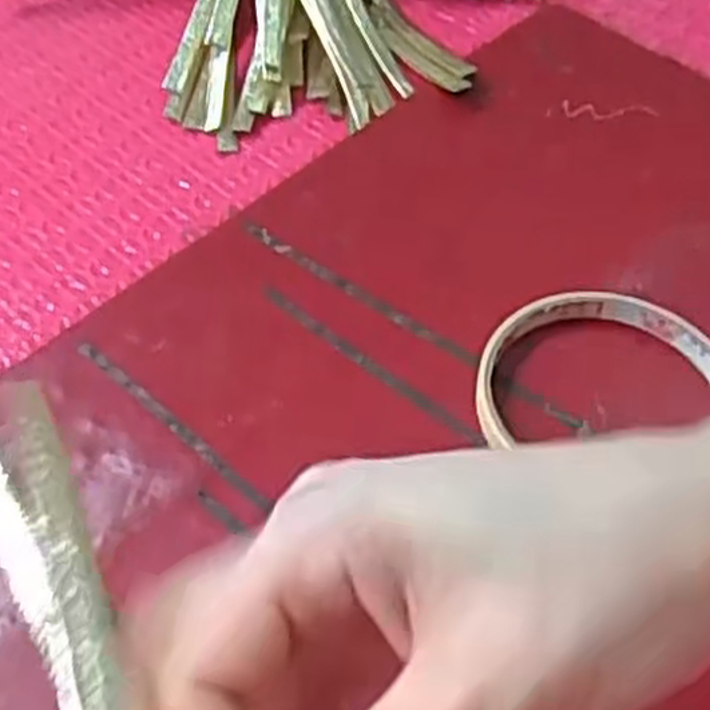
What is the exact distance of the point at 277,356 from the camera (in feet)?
1.190

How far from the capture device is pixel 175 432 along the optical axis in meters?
0.344

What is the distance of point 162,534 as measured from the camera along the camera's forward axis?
32.3cm

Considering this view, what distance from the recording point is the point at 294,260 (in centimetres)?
39.2

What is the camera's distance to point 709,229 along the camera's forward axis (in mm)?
399

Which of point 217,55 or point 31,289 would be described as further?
point 217,55

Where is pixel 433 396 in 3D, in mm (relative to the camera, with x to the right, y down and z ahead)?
(26, 14, 352)

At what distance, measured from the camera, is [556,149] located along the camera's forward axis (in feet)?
1.401

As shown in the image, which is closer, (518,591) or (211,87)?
(518,591)

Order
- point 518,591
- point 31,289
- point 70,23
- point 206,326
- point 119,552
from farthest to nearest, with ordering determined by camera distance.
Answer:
1. point 70,23
2. point 31,289
3. point 206,326
4. point 119,552
5. point 518,591

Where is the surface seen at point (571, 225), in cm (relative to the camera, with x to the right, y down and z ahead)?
(8.1, -4.9, 39.6)

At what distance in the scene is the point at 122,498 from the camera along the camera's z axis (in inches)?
13.03

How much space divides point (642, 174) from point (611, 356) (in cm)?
8.9

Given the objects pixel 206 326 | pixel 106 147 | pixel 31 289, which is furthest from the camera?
pixel 106 147

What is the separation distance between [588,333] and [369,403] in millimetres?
82

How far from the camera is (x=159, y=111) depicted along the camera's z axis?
469 millimetres

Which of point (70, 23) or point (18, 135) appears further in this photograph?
point (70, 23)

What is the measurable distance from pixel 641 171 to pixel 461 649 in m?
0.288

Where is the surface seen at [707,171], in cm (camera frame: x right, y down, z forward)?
(13.8, -7.2, 41.6)

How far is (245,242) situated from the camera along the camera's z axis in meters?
0.392

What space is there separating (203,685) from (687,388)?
23.0 cm

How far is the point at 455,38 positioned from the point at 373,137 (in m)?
0.110

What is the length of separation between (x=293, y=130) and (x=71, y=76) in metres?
0.115
